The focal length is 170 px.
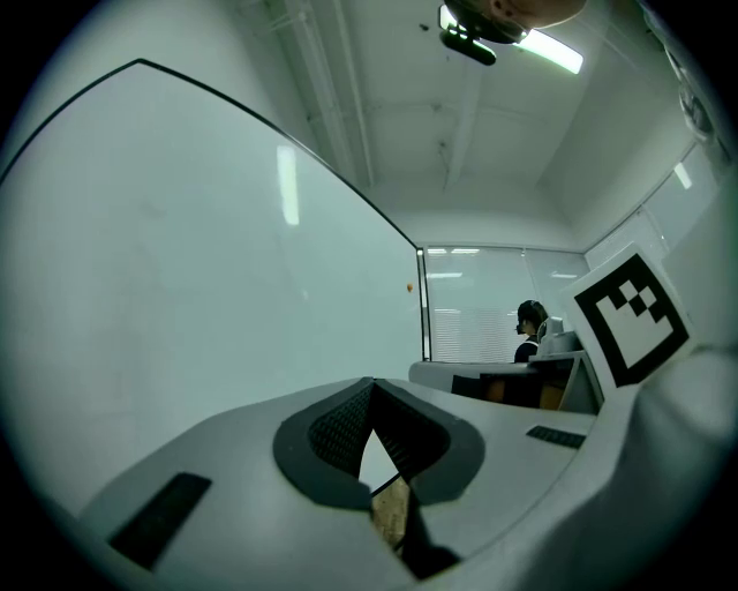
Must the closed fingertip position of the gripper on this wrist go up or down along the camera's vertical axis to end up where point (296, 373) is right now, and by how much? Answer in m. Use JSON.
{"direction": "down", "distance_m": 0.082}

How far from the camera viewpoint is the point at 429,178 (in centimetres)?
219.2

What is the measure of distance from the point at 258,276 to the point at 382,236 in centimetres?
43.6

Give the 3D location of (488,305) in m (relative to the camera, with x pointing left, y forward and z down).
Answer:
(-1.254, 1.660, 0.124)

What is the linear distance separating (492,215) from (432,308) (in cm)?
154.4

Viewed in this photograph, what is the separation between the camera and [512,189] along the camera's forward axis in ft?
6.443

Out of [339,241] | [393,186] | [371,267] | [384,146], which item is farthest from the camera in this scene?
[393,186]

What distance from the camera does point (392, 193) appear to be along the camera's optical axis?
7.256 feet

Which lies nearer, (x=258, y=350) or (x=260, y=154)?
(x=258, y=350)

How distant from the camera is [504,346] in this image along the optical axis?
1519mm

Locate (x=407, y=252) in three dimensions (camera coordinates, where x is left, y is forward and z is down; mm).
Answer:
(-156, 727, -179)

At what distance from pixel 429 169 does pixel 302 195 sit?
2524mm

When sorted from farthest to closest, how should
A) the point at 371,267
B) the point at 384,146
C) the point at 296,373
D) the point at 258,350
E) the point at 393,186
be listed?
the point at 393,186, the point at 384,146, the point at 371,267, the point at 296,373, the point at 258,350

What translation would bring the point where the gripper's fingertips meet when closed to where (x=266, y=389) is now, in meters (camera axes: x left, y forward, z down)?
(0.167, 0.112, 0.093)

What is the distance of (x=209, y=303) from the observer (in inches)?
7.32

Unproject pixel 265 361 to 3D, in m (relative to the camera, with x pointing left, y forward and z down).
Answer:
(0.161, 0.232, 0.104)

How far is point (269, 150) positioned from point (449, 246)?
1969mm

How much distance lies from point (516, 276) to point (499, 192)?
1331 mm

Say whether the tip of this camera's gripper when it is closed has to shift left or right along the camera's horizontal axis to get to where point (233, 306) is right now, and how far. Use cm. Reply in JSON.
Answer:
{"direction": "left", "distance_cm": 20.7}

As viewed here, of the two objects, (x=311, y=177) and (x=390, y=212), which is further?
(x=390, y=212)

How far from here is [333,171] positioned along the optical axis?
0.448m

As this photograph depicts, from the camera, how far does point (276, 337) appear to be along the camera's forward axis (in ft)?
0.836

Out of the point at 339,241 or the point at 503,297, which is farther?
the point at 503,297

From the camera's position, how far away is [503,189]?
1982mm

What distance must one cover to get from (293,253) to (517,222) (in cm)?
274.9

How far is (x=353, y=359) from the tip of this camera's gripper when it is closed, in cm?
28.4

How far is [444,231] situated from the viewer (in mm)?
1954
